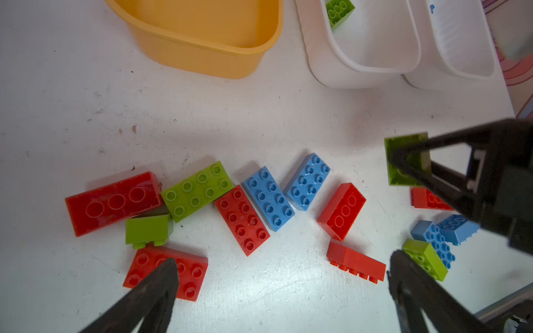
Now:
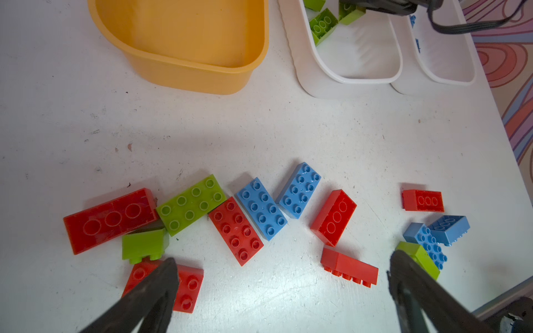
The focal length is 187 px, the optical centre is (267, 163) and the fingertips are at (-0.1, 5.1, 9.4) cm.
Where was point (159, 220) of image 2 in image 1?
[163, 205]
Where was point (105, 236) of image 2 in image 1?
[108, 219]
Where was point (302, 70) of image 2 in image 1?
[314, 56]
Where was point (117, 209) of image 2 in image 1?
[121, 192]
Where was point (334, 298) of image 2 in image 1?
[339, 292]
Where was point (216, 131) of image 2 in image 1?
[224, 116]
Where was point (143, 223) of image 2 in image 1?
[148, 208]
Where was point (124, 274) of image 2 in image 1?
[127, 259]
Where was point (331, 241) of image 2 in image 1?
[339, 235]
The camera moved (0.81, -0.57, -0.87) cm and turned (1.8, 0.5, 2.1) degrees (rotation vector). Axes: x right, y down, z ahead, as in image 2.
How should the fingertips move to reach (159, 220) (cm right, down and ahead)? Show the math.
In image 1: (163, 205)
Lens distortion: small
With the camera's turn undone = (163, 205) rotated by (-1.8, -0.5, -2.1) degrees = (162, 215)
Parallax in y = 215 - 220 = -5 px, too small to triangulate
Depth by eye ≈ 19.7 cm
Right of the camera ≈ -11.5 cm
Down from the camera ≈ 5.6 cm
Offset = (right, down, depth) - fingertips = (-11.5, 5.6, 19.7) - (-0.1, 5.1, 9.4) = (-11.4, 0.5, 10.3) cm
Between the fingers? no
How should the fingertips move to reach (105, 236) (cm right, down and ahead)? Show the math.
In image 1: (108, 219)
Lens distortion: small
With the camera's turn undone = (108, 219) rotated by (-1.8, -0.5, -2.1) degrees = (106, 232)
Parallax in y = 232 - 236 = -4 px, too small to triangulate
Depth by eye ≈ 16.9 cm
Right of the camera ≈ -14.7 cm
Down from the camera ≈ 6.2 cm
Offset = (right, down, depth) - fingertips = (-14.7, 6.2, 16.9) - (-0.1, 5.1, 9.4) = (-14.6, 1.1, 7.5) cm
Between the fingers? no
